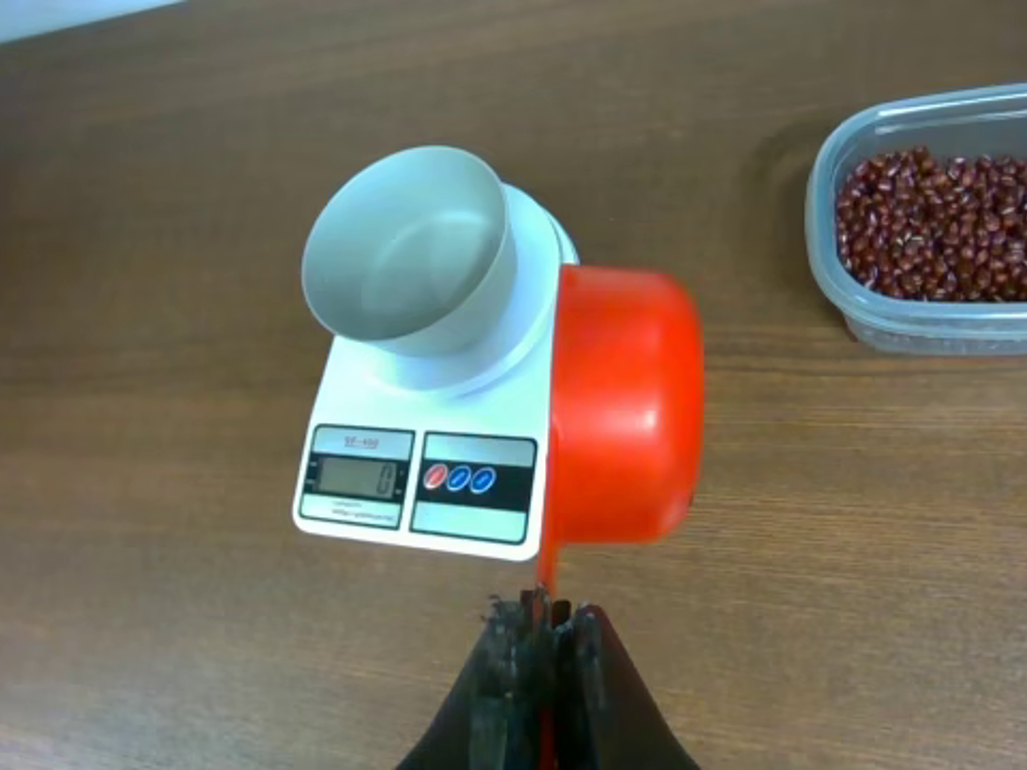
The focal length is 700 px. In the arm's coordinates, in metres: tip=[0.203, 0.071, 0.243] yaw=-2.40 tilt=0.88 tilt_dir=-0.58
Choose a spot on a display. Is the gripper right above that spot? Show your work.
Display: pixel (349, 478)
Spot straight below the gripper: (721, 675)
Gap right in the picture ≈ -0.198 m
Gap up in the picture ≈ 0.103 m
Picture right, in the arm's axes = (cos(yaw), sin(yaw)) = (cos(-2.40), sin(-2.40)) = (-0.737, -0.675)
Picture up, in the arm's axes = (-sin(yaw), cos(yaw)) = (0.675, -0.737)
Move = gap right × picture right + gap up × picture up = -0.198 × (-0.737, -0.675) + 0.103 × (0.675, -0.737) = (0.215, 0.058) m
Target = tip + move = (0.203, 0.071) + (0.215, 0.058) = (0.418, 0.129) m
Distance to move = √(0.215² + 0.058²) = 0.223 m
Lined up (within 0.02 m)? 0.223 ≥ 0.02, so no
